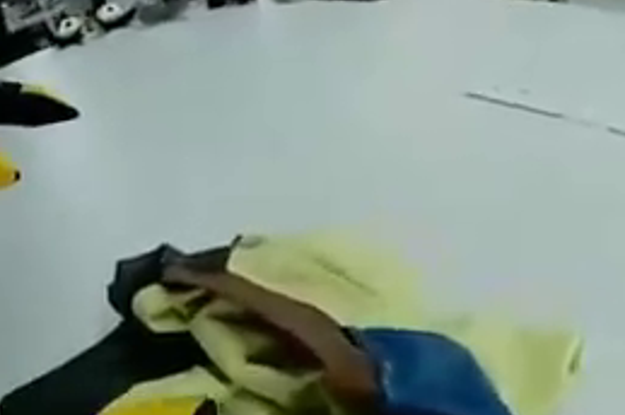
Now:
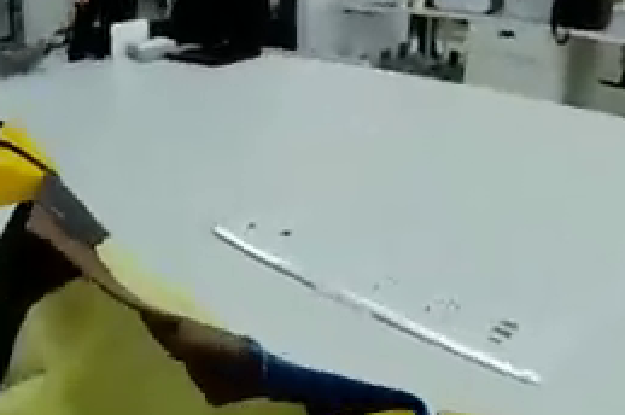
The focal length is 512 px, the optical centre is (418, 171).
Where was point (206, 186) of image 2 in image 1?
[433, 73]
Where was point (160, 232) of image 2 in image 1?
[416, 99]
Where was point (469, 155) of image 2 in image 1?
[622, 52]
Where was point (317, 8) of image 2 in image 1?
out of view
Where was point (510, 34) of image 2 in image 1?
out of view
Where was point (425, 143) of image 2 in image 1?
[586, 45]
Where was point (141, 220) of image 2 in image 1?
[394, 93]
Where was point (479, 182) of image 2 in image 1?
out of view
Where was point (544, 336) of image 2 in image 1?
out of view
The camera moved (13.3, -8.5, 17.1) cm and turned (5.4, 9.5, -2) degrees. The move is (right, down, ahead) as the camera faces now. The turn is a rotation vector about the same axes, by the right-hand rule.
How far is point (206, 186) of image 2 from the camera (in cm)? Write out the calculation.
Same point in image 1: (433, 73)
Lens distortion: too large to triangulate
Depth by eye ≈ 50.3 cm
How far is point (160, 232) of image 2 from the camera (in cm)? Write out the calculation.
Same point in image 1: (416, 99)
Lens distortion: too large to triangulate
Depth by eye ≈ 41.4 cm
